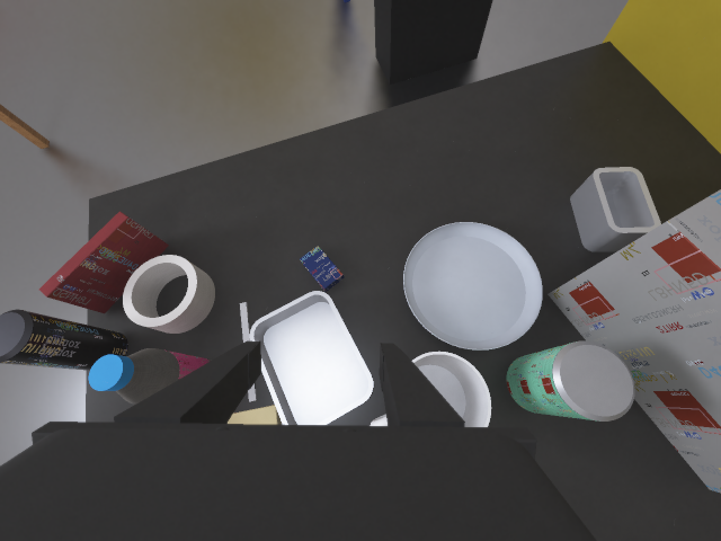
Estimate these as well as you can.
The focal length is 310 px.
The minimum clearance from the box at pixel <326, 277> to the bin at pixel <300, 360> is 1.0 cm.
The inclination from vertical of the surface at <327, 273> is 90 deg.
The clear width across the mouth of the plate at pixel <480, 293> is 17.5 cm.
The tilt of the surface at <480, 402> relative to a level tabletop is 88 deg.
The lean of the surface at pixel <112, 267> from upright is 0 deg.
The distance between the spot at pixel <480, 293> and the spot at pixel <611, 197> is 24.9 cm.
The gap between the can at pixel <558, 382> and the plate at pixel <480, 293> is 2.0 cm.
